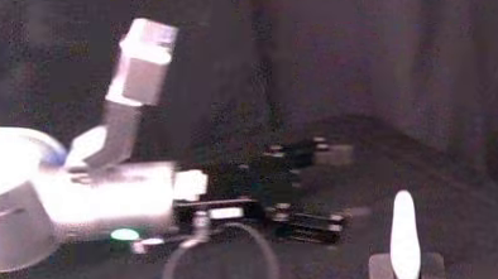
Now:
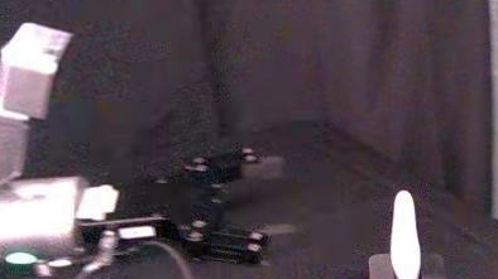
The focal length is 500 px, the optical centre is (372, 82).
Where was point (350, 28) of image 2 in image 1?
[397, 24]
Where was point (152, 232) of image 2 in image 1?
[239, 213]
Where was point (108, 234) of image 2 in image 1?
[200, 214]
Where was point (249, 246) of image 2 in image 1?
[330, 227]
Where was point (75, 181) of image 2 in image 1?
[171, 165]
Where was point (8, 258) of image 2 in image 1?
[113, 234]
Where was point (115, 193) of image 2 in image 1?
[205, 177]
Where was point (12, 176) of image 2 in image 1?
[121, 158]
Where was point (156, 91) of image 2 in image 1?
[213, 85]
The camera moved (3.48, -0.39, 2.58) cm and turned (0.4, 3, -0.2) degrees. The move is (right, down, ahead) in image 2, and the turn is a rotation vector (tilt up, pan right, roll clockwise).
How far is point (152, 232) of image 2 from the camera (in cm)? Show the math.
In image 1: (239, 213)
Lens distortion: small
Corrected for the turn = (239, 213) rotated by (-0.4, -3, 0.2) degrees = (210, 218)
Shift in x = 210 - 152 = 58 px
Pixels from centre = 210 - 372 = -162 px
Depth = (focal length * move right - pixels from centre * move ahead) / shift = (500 * 3.48 - (-162) * 2.58) / 58 = (1740 - (-417.96)) / 58 = 2157.96 / 58 = 37.2 cm
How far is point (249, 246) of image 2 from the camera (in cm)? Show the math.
In image 1: (330, 227)
Lens distortion: small
Corrected for the turn = (330, 227) rotated by (-0.4, -3, 0.2) degrees = (303, 231)
Shift in x = 303 - 249 = 54 px
Pixels from centre = 303 - 372 = -69 px
Depth = (focal length * move right - pixels from centre * move ahead) / shift = (500 * 3.48 - (-69) * 2.58) / 54 = (1740 - (-178.02)) / 54 = 1918.02 / 54 = 35.5 cm
